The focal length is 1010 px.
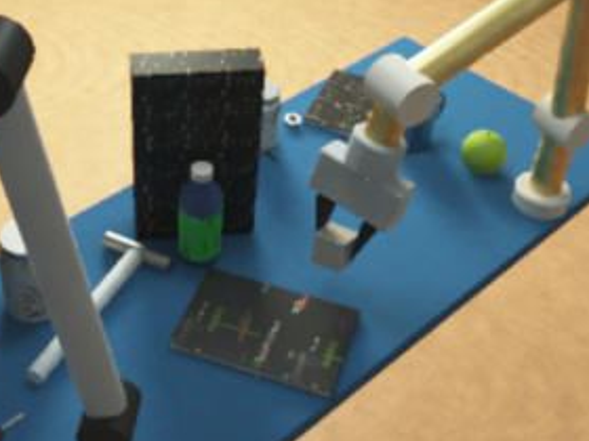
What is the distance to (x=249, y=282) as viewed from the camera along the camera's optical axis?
145.1cm

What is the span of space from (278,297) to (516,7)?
0.502 meters

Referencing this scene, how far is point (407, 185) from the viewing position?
52.49 inches

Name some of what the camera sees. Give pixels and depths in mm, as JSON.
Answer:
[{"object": "hammer", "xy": [106, 290], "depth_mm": 1401}, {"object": "box", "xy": [194, 129], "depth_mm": 1390}, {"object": "book", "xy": [339, 103], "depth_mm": 1796}]

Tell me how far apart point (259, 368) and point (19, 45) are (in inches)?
26.68

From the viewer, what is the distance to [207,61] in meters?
1.347

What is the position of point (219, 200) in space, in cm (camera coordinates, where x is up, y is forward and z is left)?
(2.8, 141.9, 10.5)

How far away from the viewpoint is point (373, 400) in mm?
2488

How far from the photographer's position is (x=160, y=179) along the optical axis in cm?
144.0

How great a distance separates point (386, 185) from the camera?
1.317 metres

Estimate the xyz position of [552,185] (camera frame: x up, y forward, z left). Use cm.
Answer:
(5.4, 160.1, -39.4)

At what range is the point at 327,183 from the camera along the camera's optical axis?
1.357 meters

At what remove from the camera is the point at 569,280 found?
9.368 feet

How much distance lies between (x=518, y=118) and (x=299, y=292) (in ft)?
2.010
